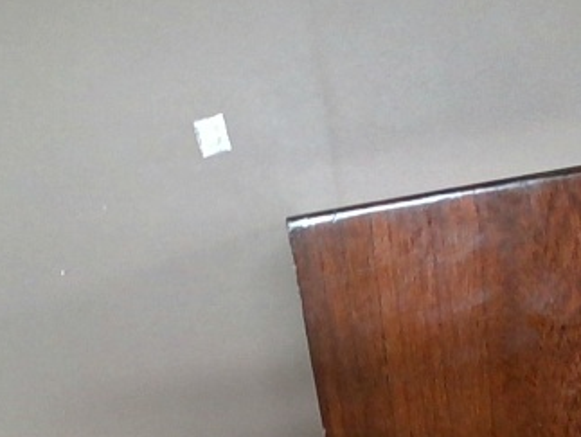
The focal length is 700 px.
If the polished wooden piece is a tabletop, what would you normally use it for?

Putting things on.

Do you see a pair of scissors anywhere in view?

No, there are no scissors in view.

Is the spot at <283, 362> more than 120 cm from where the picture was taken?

no

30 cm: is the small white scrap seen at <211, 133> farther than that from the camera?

yes

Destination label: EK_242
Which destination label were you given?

The destination label I was given is EK_242.

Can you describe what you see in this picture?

A glossy reddish-brown wooden surface with a corner showing sits at the lower right against a plain grey background, with a little white patch at the upper left.

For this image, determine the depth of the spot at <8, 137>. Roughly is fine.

around 57 cm

